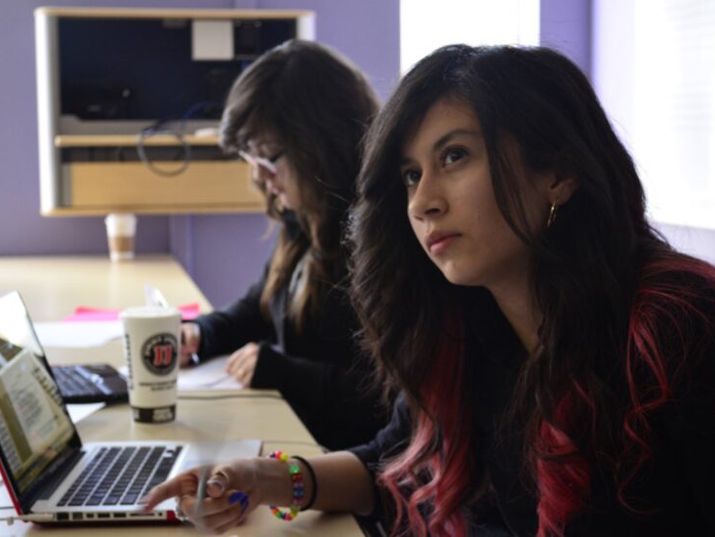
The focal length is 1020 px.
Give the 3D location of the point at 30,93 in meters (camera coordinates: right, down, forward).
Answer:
(-1.15, -0.62, 3.61)

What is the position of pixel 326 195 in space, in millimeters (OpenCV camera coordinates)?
(-56, -131, 1836)

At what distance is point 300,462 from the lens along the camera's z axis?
1.21m

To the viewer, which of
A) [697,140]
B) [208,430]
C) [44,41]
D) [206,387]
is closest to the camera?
[208,430]

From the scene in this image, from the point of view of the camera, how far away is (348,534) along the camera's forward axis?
3.54ft

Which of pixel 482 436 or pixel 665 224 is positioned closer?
pixel 482 436

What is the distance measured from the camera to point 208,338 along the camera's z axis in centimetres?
200

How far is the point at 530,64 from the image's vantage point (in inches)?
42.4

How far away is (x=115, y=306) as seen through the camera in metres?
2.47

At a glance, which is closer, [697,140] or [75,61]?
[697,140]

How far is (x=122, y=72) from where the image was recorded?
341cm

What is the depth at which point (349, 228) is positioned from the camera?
138cm

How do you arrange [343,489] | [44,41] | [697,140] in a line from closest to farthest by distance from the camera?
1. [343,489]
2. [697,140]
3. [44,41]

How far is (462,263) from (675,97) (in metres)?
1.37

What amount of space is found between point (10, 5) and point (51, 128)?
0.60 metres

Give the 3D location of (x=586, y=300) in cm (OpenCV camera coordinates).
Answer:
(23, 3, 102)

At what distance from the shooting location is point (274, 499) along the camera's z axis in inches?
44.4

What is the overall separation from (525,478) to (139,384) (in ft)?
2.06

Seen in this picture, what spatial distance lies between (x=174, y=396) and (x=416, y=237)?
0.48 meters

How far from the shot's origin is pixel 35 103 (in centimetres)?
362

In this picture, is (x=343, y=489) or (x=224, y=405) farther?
(x=224, y=405)

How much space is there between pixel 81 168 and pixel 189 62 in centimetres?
51

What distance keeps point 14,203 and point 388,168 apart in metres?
2.77
